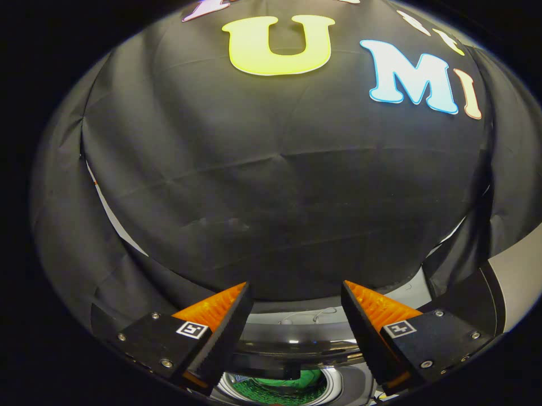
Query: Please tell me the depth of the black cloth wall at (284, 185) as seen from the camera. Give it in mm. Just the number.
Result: 559
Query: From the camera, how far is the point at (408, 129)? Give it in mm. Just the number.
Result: 432
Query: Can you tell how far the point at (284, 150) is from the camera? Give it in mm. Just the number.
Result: 511
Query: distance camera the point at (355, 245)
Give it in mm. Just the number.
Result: 671
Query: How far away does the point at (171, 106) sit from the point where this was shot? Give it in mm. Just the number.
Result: 394
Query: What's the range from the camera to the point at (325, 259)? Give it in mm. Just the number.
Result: 695
